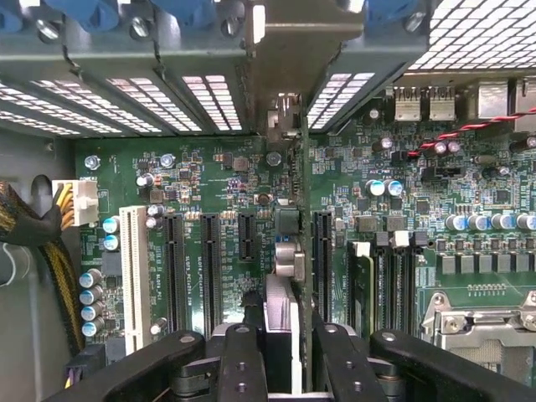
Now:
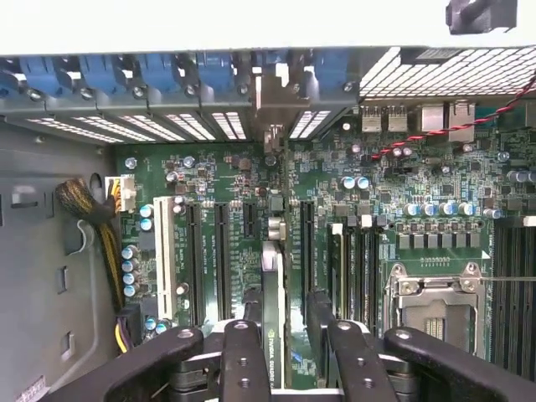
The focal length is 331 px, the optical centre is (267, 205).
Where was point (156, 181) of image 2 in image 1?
[125, 186]
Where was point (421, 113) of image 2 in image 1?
[477, 94]
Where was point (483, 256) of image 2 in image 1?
out of view
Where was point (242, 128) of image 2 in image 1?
[236, 113]
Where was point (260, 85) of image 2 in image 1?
[262, 18]
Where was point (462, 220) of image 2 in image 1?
[522, 236]
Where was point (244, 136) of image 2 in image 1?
[239, 126]
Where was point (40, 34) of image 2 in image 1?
out of view
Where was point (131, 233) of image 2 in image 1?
[93, 253]
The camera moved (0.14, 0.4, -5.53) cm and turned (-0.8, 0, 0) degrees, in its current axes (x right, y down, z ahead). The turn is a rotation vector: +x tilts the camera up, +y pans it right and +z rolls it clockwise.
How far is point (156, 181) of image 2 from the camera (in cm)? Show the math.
In image 1: (125, 186)
Lens distortion: small
Corrected for the turn = (125, 186) rotated by (0.8, 0, 0) degrees = (125, 181)
Shift in x = 125 - 156 = -31 px
Pixels from centre = 125 - 267 = -142 px
Depth = (focal length * move right - pixels from centre * move ahead) / shift = (331 * 0.14 - (-142) * (-5.53)) / (-31) = (46.34 - 785.26) / (-31) = -738.92 / (-31) = 23.8 cm
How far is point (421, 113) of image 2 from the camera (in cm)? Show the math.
In image 1: (477, 94)
Lens distortion: small
Corrected for the turn = (477, 94) rotated by (0.8, 0, 0) degrees = (478, 89)
Shift in x = 478 - 421 = 57 px
Pixels from centre = 478 - 267 = 211 px
Depth = (focal length * move right - pixels from centre * move ahead) / shift = (331 * 0.14 - 211 * (-5.53)) / 57 = (46.34 - (-1166.83)) / 57 = 1213.17 / 57 = 21.3 cm
